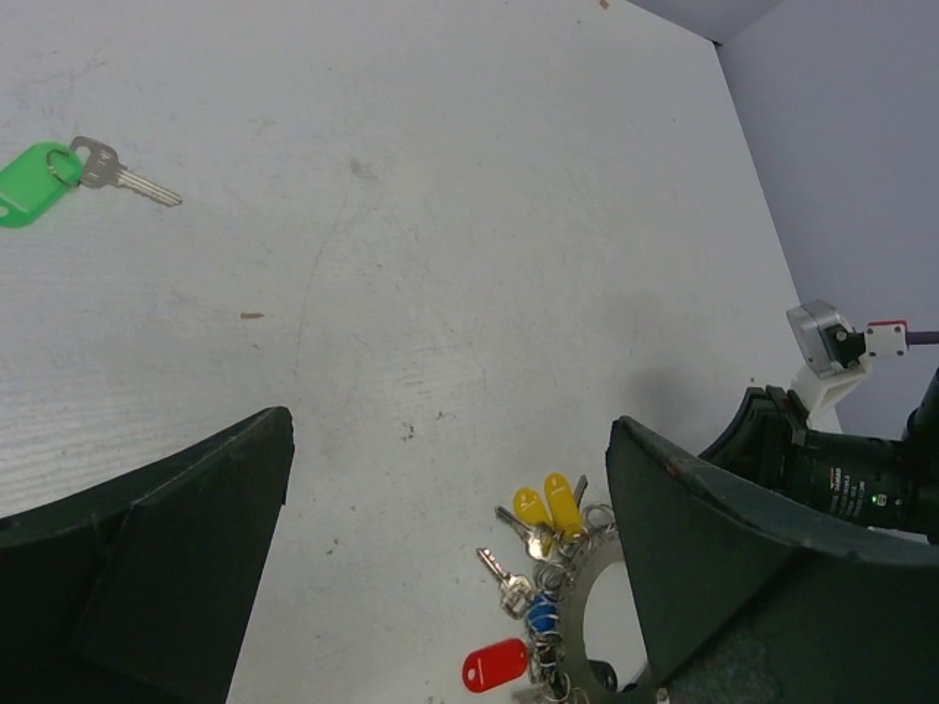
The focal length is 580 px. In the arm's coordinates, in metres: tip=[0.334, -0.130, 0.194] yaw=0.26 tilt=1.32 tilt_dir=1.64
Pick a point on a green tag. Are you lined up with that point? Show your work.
Green tag: at (33, 184)
Going straight down, the gripper lands at: (245, 496)
Offset right in the picture ≈ -0.118 m
Offset up in the picture ≈ 0.130 m
Picture right, in the arm's axes = (cos(yaw), sin(yaw)) = (cos(0.26), sin(0.26)) = (0.966, 0.257)
Picture up, in the arm's axes = (-sin(yaw), cos(yaw)) = (-0.257, 0.966)
Move = offset right * picture right + offset up * picture up = -0.118 * (0.966, 0.257) + 0.130 * (-0.257, 0.966) = (-0.147, 0.095) m
New position = tip + move = (0.334, -0.130) + (-0.147, 0.095) = (0.187, -0.035) m
Length of the move = sqrt((-0.147)^2 + 0.095^2) = 0.175 m
Lined up (within 0.02 m)? 0.175 >= 0.02, so no
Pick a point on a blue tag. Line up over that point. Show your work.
Blue tag: at (542, 613)
Going straight down, the gripper lands at: (245, 496)
Offset right in the picture ≈ 0.194 m
Offset up in the picture ≈ -0.058 m
Picture right, in the arm's axes = (cos(yaw), sin(yaw)) = (cos(0.26), sin(0.26)) = (0.966, 0.257)
Picture up, in the arm's axes = (-sin(yaw), cos(yaw)) = (-0.257, 0.966)
Move = offset right * picture right + offset up * picture up = 0.194 * (0.966, 0.257) + (-0.058) * (-0.257, 0.966) = (0.202, -0.006) m
New position = tip + move = (0.334, -0.130) + (0.202, -0.006) = (0.536, -0.136) m
Length of the move = sqrt(0.202^2 + (-0.006)^2) = 0.202 m
Already lined up (within 0.02 m)? 0.202 >= 0.02, so no
